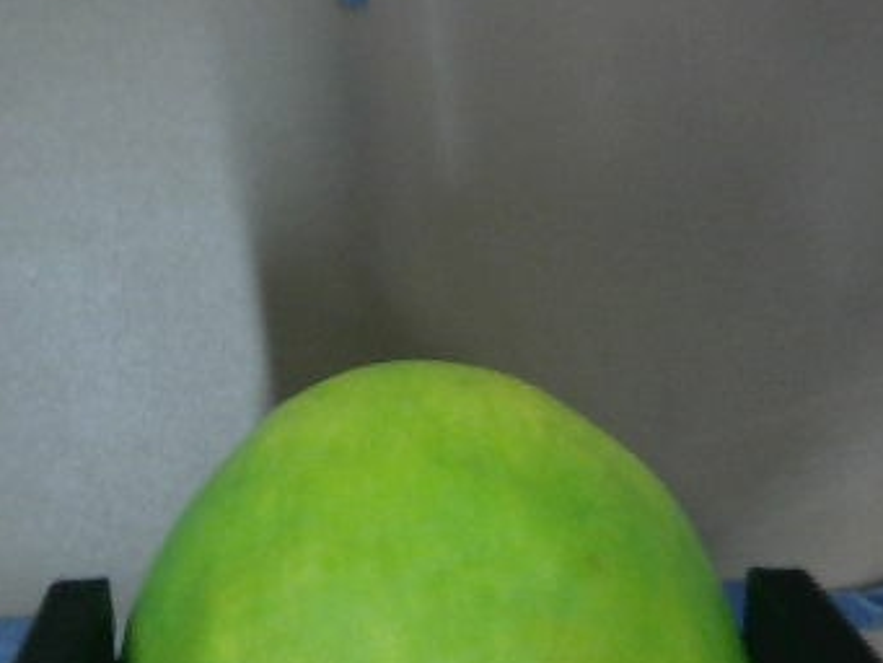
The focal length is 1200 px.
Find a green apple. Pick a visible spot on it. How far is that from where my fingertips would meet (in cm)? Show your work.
Where the fingertips would meet: at (425, 625), depth ≈ 16.0 cm
Green apple: at (428, 596), depth ≈ 13.3 cm
Forward = object depth - fingertip depth = 13.3 - 16.0 = -2.7 cm
Right of the fingertips ≈ -0.1 cm
Down from the fingertips ≈ -1.3 cm
Distance = sqrt(forward^2 + right^2 + down^2) = sqrt((-2.7)^2 + (-0.1)^2 + (-1.3)^2) = 3.0 cm
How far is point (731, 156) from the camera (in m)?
0.177
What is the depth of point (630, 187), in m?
0.179
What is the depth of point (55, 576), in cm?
20.1
